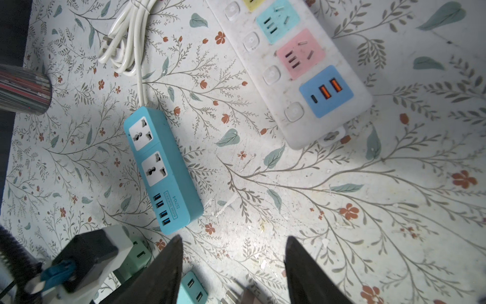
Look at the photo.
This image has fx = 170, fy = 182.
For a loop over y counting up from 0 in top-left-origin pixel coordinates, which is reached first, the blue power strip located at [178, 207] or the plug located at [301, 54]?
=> the plug
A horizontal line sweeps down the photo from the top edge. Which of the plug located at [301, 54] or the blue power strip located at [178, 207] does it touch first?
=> the plug
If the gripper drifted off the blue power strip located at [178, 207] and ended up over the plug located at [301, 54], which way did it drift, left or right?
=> right
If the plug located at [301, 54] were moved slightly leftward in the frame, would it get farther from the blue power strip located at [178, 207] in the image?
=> no
